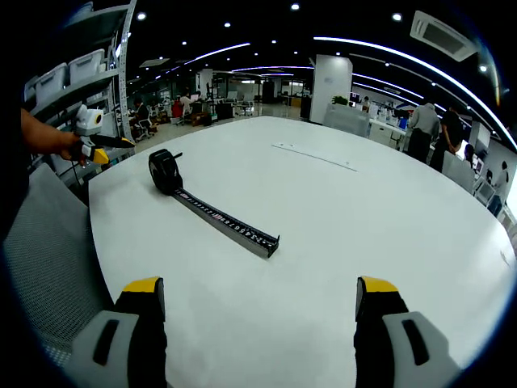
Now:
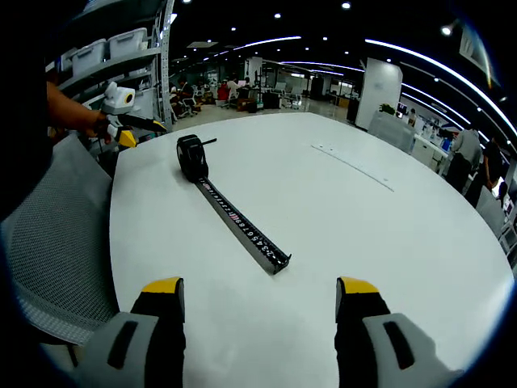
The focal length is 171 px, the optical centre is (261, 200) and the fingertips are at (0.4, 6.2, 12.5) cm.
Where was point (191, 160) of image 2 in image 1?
[165, 174]
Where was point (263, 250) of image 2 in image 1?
[253, 238]
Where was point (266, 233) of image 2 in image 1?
[251, 224]
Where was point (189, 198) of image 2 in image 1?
[168, 209]
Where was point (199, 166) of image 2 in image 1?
[173, 178]
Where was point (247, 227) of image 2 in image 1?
[232, 223]
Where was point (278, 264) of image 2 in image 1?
[269, 247]
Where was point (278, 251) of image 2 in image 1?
[266, 236]
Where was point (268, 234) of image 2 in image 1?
[253, 225]
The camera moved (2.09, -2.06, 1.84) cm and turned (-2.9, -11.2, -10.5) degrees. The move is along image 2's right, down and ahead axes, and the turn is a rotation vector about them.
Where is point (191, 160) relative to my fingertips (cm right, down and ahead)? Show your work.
In image 1: (165, 174)
Lens distortion: too large to triangulate
Depth ≈ 30.2 cm
Right of the camera ≈ -13.4 cm
Down from the camera ≈ -7.6 cm
Offset = (right, down, depth) − fingertips = (-13.4, -7.6, 30.2) − (0.4, 6.2, 12.5) = (-13.8, -13.8, 17.7) cm
Between the fingers? no
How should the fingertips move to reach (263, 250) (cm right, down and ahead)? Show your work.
In image 1: (253, 238)
Lens distortion: small
Without the rotation = (253, 238) rotated by (2.9, 11.2, 10.5) degrees = (280, 230)
Disparity in y = 230 − 250 = -20 px
Pixels from centre = 230 − 200 = 30 px
Depth = (focal length × move down − pixels from centre × move ahead) / disparity = (171 × (-2.06) − 30 × 1.84) / (-20) = (-352.26 − 55.2) / (-20) = -407.46 / (-20) = 20.4 cm
Right of the camera ≈ 0.3 cm
Down from the camera ≈ 6.2 cm
Offset = (right, down, depth) − fingertips = (0.3, 6.2, 20.4) − (0.4, 6.2, 12.5) = (-0.1, 0.0, 7.9) cm
Between the fingers? no
